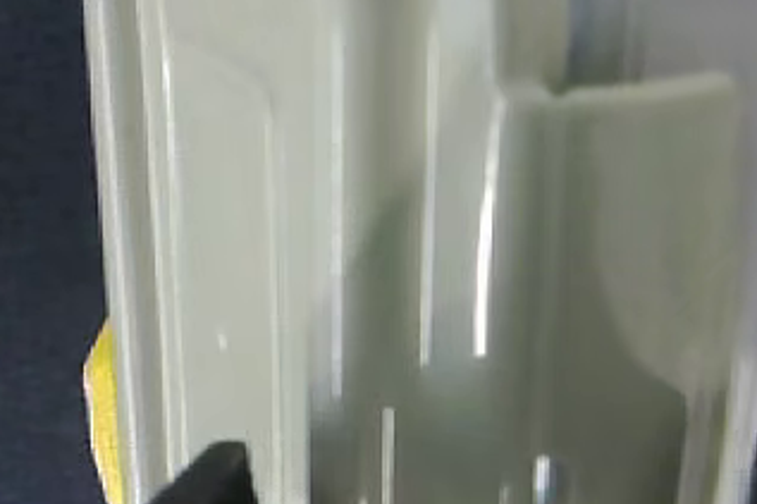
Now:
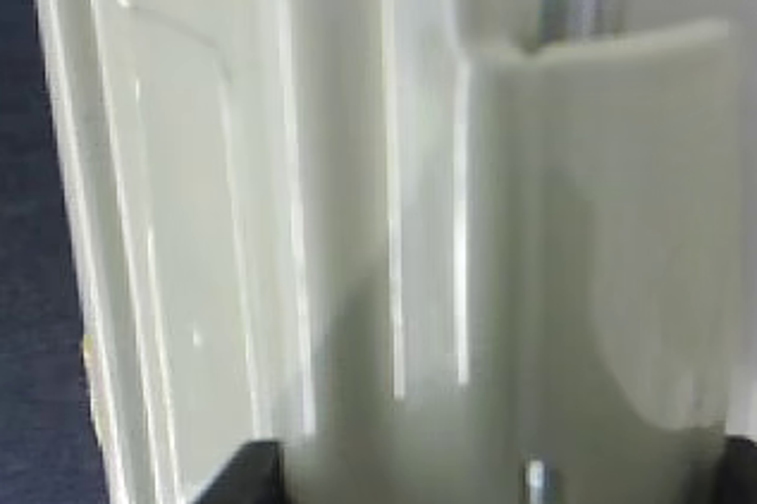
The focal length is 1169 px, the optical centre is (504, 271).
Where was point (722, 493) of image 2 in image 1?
on the gripper
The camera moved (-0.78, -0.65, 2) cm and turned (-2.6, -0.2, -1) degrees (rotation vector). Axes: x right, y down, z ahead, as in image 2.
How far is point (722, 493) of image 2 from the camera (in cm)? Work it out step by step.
Match in image 1: it moves with the camera, so can't triangulate
Depth by eye ~ 10.5 cm
